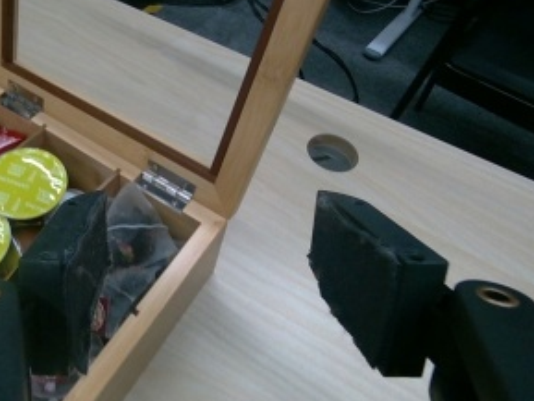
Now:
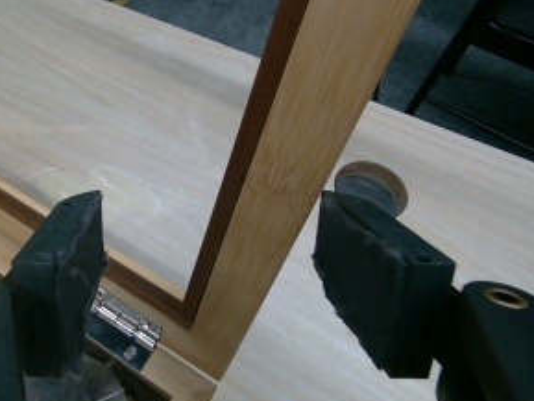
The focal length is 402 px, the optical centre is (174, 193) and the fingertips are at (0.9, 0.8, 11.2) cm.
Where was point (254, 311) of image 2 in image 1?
[255, 162]
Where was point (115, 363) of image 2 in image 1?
[163, 206]
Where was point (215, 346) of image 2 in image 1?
[229, 190]
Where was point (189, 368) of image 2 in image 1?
[210, 211]
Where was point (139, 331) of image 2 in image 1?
[180, 191]
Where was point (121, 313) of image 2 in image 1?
[168, 182]
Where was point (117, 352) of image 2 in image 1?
[165, 201]
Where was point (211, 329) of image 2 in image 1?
[227, 180]
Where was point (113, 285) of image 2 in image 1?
[165, 159]
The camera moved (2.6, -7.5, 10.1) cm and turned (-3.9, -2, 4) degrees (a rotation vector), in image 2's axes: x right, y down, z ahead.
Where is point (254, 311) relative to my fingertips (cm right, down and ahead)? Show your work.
Match in image 1: (255, 162)
Lens distortion: small
Without the rotation = (255, 162) rotated by (3.9, 2, -4) degrees = (267, 128)
Disparity in y = 128 - 311 = -183 px
Pixels from centre = 128 - 193 = -65 px
Depth = (focal length * move down - pixels from centre * move ahead) / disparity = (402 * (-7.5) - (-65) * 10.1) / (-183) = (-3015 - (-656.5)) / (-183) = -2358.5 / (-183) = 12.9 cm
Right of the camera = (x - centre x) * depth / focal length = (254 - 174) * 12.9 / 402 = 2.6 cm
Down from the camera = (y - centre y) * depth / focal length = (311 - 193) * 12.9 / 402 = 3.8 cm
Offset = (right, down, depth) - fingertips = (2.6, 3.8, 12.9) - (0.9, 0.8, 11.2) = (1.7, 3.0, 1.7) cm
Between the fingers? no
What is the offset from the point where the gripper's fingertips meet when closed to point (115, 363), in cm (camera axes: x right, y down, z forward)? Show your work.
Match in image 1: (163, 206)
Lens distortion: small
Without the rotation = (163, 206) rotated by (3.9, 2, -4) degrees = (177, 179)
Disparity in y = 179 - 363 = -184 px
Pixels from centre = 179 - 193 = -14 px
Depth = (focal length * move down - pixels from centre * move ahead) / disparity = (402 * (-7.5) - (-14) * 10.1) / (-184) = (-3015 - (-141.4)) / (-184) = -2873.6 / (-184) = 15.6 cm
Right of the camera = (x - centre x) * depth / focal length = (115 - 174) * 15.6 / 402 = -2.3 cm
Down from the camera = (y - centre y) * depth / focal length = (363 - 193) * 15.6 / 402 = 6.6 cm
Offset = (right, down, depth) - fingertips = (-2.3, 6.6, 15.6) - (0.9, 0.8, 11.2) = (-3.2, 5.8, 4.4) cm
Between the fingers? no
